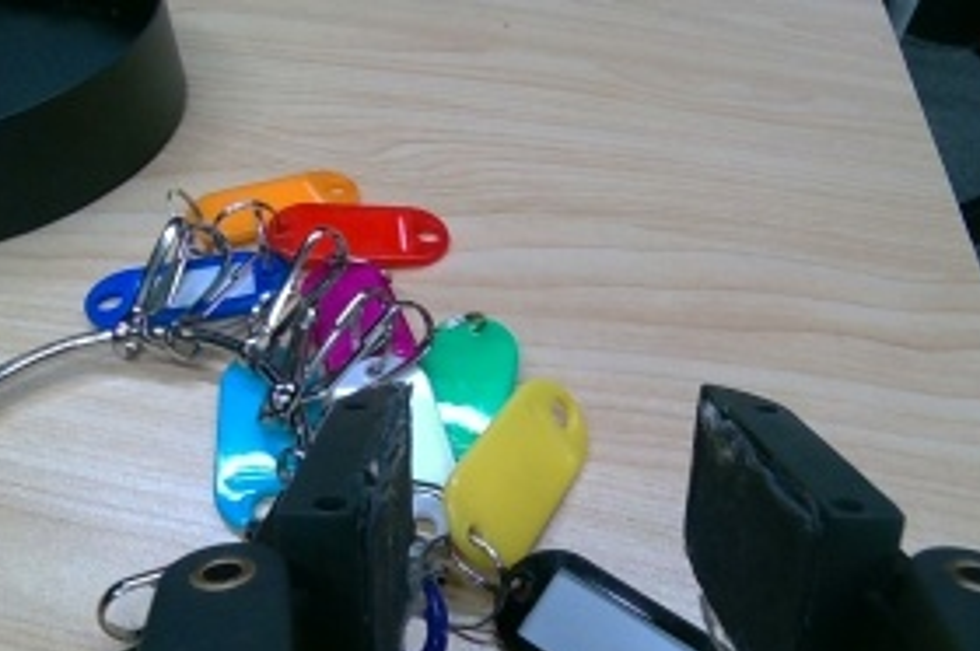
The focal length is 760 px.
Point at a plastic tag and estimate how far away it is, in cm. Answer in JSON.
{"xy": [512, 477], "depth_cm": 14.6}
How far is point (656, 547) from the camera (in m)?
0.15
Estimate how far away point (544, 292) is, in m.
0.20
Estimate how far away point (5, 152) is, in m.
0.18
